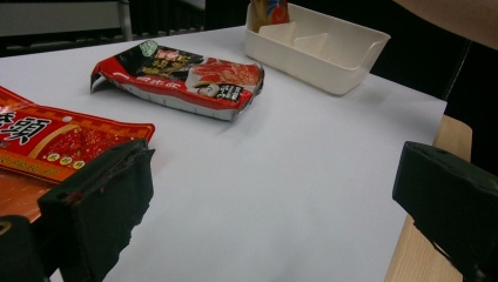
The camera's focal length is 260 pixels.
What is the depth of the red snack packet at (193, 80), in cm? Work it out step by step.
Actual size ≈ 19.2 cm
Edges: (103, 60), (255, 95)
Apparent size = √((255 - 103)² + (95 - 60)²) = 156 px
Distance = focal length · actual size / apparent size = 260 · 19.2 / 156 = 32.0 cm
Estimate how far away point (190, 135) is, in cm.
27.7
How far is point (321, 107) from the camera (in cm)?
38.2
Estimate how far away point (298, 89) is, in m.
0.419
